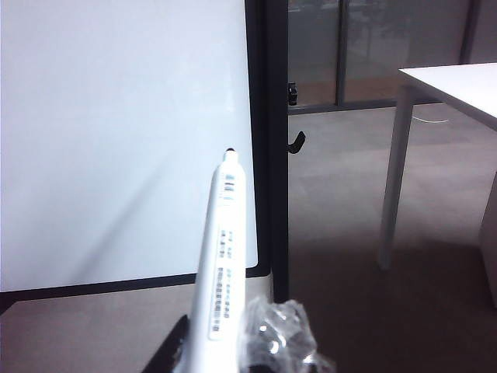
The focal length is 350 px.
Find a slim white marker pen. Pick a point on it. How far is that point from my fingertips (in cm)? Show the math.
Where the fingertips would meet: at (219, 323), depth: about 9.6 cm
Slim white marker pen: at (223, 273), depth: about 10.1 cm
Forward = object depth - fingertip depth = 10.1 - 9.6 = 0.5 cm
Right of the fingertips: about 0.0 cm
Down from the fingertips: about -1.2 cm
Straight-line distance = sqrt(forward^2 + right^2 + down^2) = sqrt(0.5^2 + 0.0^2 + (-1.2)^2) = 1.3 cm
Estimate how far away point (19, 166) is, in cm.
37.7
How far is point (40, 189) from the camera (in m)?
0.394
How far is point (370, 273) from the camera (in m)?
1.504
